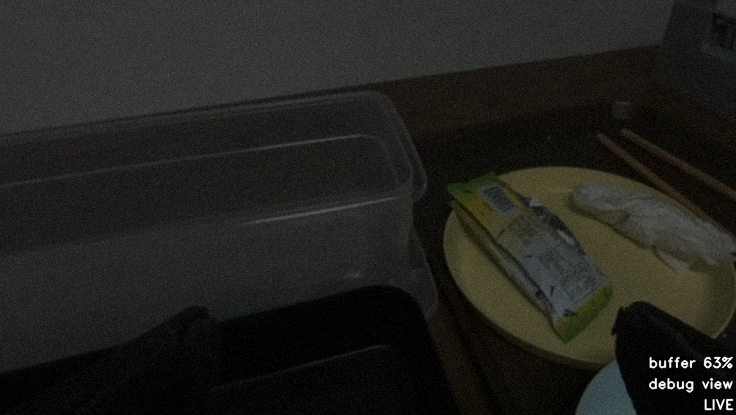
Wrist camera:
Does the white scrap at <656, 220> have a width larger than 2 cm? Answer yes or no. yes
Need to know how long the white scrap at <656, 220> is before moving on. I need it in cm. 10.7
